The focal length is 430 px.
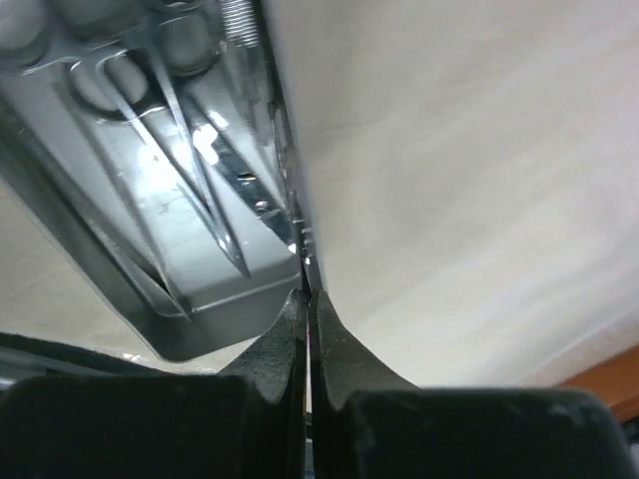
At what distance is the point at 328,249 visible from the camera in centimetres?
22.8

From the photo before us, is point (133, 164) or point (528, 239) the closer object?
point (133, 164)

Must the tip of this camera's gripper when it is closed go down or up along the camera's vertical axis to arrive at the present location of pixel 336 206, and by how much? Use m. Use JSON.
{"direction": "up", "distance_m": 0.035}

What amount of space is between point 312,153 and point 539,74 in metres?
0.11

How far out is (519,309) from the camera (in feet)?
1.20

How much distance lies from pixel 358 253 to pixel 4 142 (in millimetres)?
166

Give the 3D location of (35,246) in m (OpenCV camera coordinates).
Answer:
(-0.115, 0.003, 0.170)

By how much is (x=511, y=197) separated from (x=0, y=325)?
26.4 centimetres

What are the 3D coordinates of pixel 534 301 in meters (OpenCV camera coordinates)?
(0.180, 0.052, 0.363)

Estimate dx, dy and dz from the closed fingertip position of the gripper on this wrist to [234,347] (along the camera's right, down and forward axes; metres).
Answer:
(-0.045, 0.042, 0.095)

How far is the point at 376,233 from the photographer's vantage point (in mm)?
230

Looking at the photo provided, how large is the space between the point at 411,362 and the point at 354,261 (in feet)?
0.56

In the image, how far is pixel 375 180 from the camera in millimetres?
202

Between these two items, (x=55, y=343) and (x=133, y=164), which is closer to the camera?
(x=133, y=164)

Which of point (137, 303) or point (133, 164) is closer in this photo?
point (133, 164)

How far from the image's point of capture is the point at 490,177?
0.23 metres

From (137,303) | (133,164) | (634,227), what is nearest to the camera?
(133,164)

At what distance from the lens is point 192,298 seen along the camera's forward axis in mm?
223

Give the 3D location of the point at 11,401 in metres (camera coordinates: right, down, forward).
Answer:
(-0.024, 0.013, 0.033)

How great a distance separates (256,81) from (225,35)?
0.02m

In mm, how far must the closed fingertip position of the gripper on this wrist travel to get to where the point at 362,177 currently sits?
73

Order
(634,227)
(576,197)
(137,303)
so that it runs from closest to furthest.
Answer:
(137,303)
(576,197)
(634,227)

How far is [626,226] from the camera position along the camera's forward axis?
319mm

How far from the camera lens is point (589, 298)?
0.40 metres

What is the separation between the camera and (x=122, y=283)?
0.650 feet

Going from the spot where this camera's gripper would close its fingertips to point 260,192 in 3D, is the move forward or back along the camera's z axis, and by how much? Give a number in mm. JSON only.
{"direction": "forward", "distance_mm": 40}

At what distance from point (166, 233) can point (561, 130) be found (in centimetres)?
20.0
